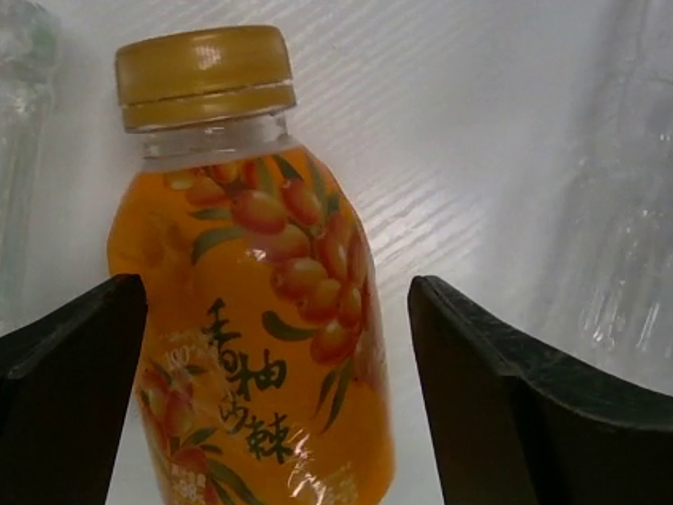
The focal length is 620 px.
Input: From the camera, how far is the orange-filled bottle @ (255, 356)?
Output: I'd say 0.128 m.
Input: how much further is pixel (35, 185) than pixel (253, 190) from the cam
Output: 0.032 m farther.
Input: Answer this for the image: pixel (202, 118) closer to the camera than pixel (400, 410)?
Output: Yes.
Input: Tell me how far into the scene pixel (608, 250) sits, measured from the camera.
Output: It's about 0.208 m away.
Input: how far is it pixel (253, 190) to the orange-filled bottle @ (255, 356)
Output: I get 0.034 m.
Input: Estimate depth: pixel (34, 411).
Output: Approximately 0.088 m.
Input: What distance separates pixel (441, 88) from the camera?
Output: 0.179 m or so.
